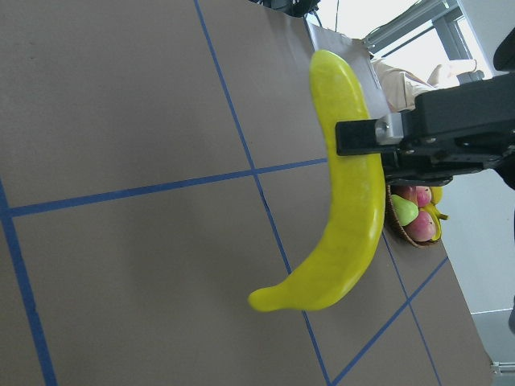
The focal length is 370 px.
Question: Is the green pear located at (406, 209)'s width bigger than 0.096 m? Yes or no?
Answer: No

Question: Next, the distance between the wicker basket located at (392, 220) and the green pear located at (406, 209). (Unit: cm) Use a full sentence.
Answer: The distance of the wicker basket located at (392, 220) from the green pear located at (406, 209) is about 4.8 cm.

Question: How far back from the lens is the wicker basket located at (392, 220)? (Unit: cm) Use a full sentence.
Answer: The wicker basket located at (392, 220) sits 98.5 cm from the camera.

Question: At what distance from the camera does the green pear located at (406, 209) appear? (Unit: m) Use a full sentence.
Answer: From the viewpoint of this photo, the green pear located at (406, 209) is 0.965 m away.

